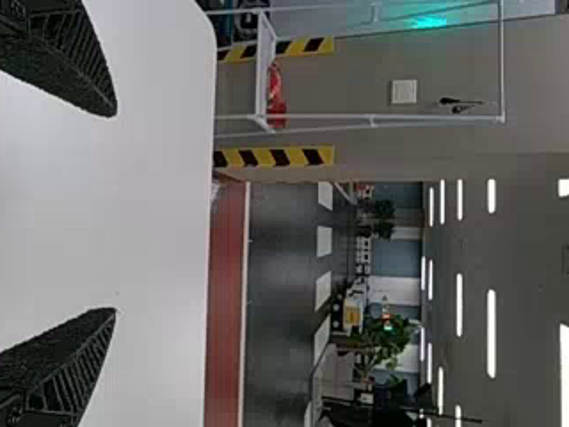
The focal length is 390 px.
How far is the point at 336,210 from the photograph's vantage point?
955.4 centimetres

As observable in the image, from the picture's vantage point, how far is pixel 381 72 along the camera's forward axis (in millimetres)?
2086

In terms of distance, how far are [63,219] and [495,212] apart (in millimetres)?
6523

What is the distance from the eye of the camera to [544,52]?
1.882m

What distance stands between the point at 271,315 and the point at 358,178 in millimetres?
1923

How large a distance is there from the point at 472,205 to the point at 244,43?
6392mm

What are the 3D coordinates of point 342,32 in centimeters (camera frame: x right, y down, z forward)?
(32.2, -101.4, 216.5)

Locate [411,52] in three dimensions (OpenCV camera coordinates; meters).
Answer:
(0.670, -0.853, 2.055)

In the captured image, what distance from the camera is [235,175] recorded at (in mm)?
2663

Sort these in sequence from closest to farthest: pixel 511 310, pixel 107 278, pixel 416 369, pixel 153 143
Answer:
pixel 107 278 → pixel 153 143 → pixel 511 310 → pixel 416 369

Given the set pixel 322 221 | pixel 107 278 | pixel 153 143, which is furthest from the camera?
pixel 322 221

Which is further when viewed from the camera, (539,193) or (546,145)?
(539,193)

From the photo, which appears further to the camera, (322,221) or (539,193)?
(322,221)

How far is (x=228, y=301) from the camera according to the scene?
284.8 cm

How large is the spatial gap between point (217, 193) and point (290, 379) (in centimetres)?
354.3

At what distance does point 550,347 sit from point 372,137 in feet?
11.150

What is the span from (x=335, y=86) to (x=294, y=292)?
11.099ft

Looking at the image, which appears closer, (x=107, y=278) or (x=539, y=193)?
(x=107, y=278)

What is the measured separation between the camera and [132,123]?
1.326 ft

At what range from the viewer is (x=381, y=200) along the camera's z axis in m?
14.053

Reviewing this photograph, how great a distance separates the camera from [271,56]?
6.601 ft

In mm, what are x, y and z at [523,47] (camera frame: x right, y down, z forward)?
(1165, -813, 1908)

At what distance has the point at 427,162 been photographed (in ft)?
6.916
